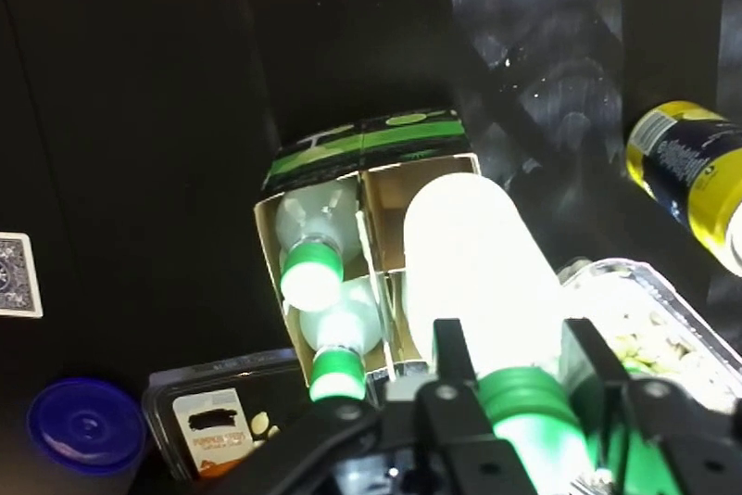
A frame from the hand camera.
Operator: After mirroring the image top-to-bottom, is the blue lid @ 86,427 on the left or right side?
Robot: left
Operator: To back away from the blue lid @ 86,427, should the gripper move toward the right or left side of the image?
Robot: right
